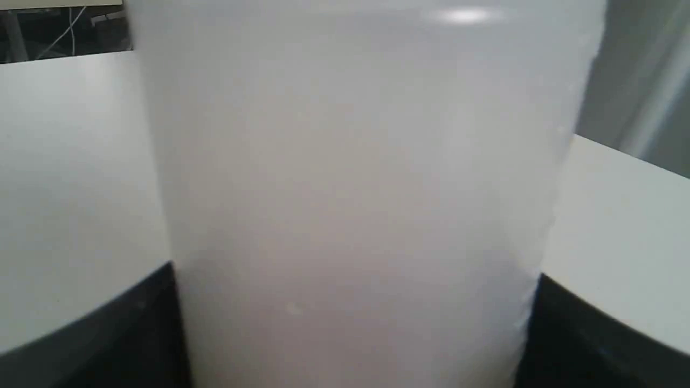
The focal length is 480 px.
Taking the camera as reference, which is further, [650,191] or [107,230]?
[650,191]

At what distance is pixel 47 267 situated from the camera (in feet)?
0.719

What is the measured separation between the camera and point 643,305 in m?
0.231

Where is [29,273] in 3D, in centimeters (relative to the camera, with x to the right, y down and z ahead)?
(-14.0, 4.0, 21.4)

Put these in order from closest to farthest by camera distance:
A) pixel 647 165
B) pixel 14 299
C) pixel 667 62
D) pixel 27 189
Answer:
1. pixel 14 299
2. pixel 27 189
3. pixel 647 165
4. pixel 667 62

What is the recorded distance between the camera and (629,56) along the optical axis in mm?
886

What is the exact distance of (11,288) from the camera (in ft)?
0.672

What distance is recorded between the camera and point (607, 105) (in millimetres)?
938

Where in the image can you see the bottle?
(356, 188)

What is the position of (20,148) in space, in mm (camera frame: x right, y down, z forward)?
(-218, -22, 323)

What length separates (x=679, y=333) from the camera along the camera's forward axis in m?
0.215

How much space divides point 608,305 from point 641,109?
0.806m

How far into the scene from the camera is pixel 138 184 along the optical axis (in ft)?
0.963

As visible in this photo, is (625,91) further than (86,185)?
Yes

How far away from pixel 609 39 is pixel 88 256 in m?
0.965

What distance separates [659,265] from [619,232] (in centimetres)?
3.3

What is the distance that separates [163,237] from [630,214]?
0.285 meters

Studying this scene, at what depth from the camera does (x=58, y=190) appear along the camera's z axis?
279 mm
